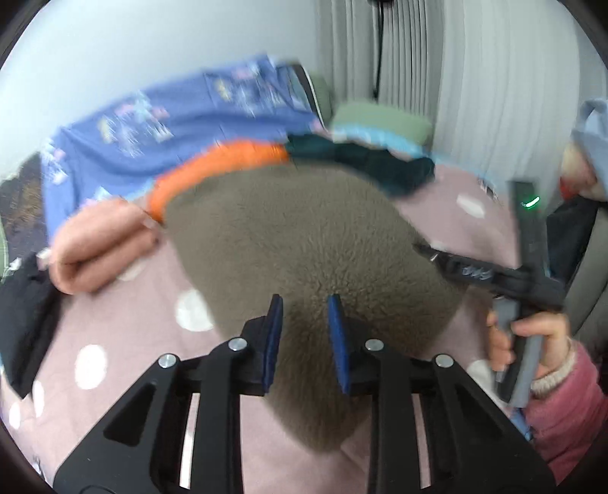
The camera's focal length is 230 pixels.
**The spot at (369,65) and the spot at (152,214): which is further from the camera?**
The spot at (369,65)

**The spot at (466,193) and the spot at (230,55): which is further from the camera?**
The spot at (230,55)

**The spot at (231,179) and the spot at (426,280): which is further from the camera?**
The spot at (231,179)

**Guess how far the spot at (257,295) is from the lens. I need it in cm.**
16.3cm

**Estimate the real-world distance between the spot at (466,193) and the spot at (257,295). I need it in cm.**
52.8cm

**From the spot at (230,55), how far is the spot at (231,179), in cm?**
120.5cm

